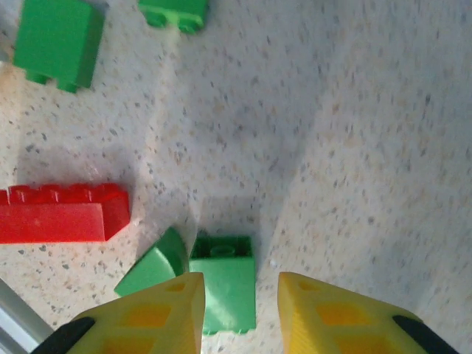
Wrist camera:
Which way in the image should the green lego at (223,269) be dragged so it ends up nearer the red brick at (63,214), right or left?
left
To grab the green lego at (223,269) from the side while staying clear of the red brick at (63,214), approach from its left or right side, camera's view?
right
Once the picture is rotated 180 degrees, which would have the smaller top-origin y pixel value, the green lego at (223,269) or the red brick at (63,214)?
the green lego
